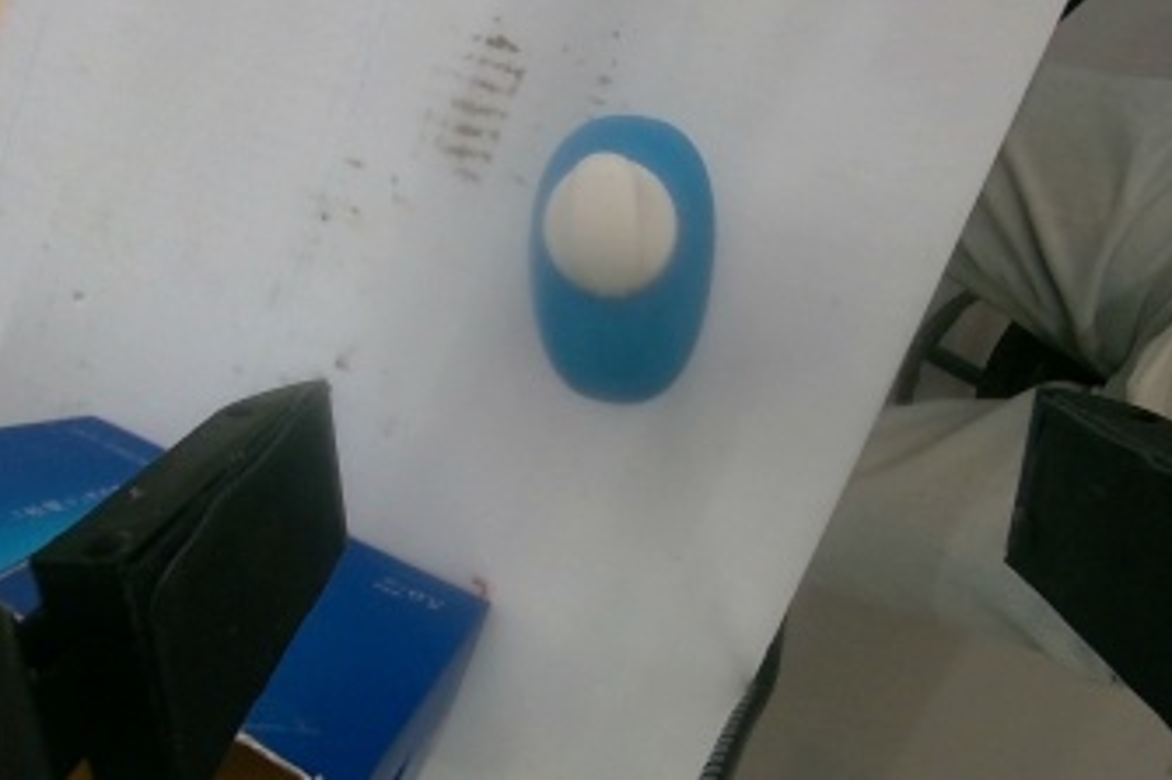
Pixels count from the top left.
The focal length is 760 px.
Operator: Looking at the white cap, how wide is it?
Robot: approx. 1.3 inches
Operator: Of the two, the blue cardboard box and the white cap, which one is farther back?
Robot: the blue cardboard box
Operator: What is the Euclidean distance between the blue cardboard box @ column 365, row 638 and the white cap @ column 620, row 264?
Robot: approx. 9.0 inches
